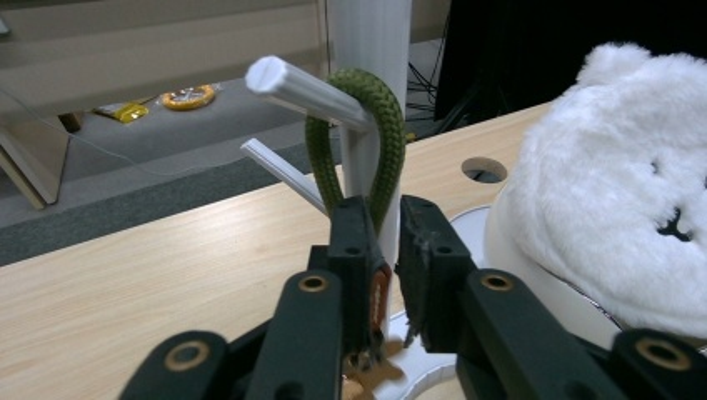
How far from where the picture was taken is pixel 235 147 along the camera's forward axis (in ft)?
5.722

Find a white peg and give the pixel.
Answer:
[309,89]

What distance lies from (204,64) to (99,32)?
0.342 metres

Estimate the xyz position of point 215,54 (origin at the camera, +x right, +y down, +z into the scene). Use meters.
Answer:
(-0.540, -0.575, 1.415)

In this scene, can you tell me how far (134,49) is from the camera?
1262 millimetres

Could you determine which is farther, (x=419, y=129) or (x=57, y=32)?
(x=419, y=129)

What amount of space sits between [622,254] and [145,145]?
1.982 m

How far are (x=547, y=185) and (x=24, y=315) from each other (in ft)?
1.202

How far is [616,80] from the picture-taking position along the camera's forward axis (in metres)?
0.171

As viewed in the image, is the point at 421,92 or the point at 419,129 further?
the point at 421,92

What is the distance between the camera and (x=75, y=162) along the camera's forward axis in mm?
1651

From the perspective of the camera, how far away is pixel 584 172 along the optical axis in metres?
0.169

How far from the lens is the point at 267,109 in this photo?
2041mm

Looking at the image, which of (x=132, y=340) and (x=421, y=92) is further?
(x=421, y=92)

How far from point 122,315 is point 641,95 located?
35.3 centimetres

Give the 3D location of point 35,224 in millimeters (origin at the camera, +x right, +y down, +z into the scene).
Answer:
(-1180, 89, 1333)

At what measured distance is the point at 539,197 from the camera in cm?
17.0

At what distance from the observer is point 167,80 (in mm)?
1379
